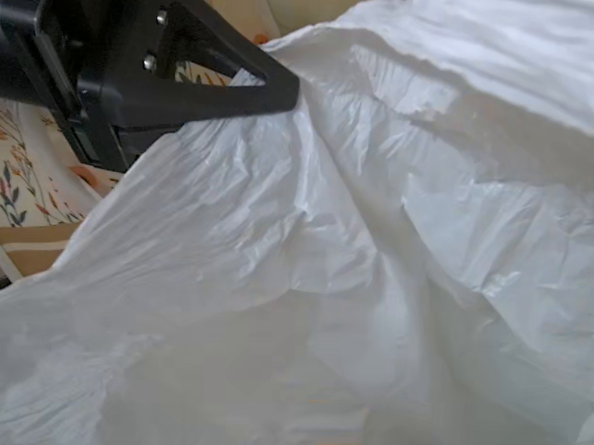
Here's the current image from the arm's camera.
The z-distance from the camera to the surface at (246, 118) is 215 mm.
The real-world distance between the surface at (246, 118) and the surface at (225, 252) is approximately 56 mm.
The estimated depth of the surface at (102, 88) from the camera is 191 mm.
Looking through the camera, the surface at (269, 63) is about 218 mm away.
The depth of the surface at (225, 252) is 210 mm.
